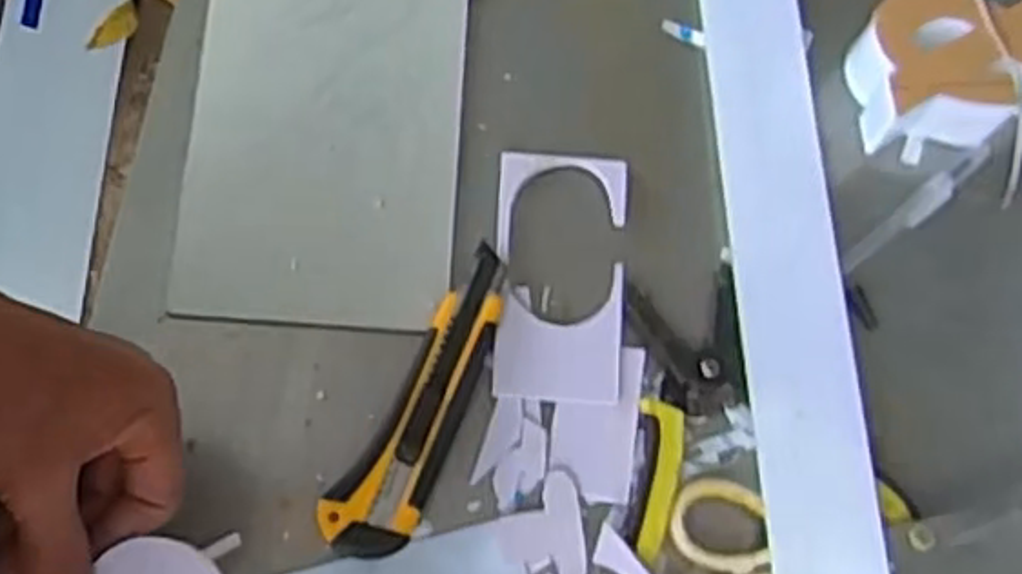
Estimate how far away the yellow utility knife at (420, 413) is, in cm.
53.0
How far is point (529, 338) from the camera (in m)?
0.553
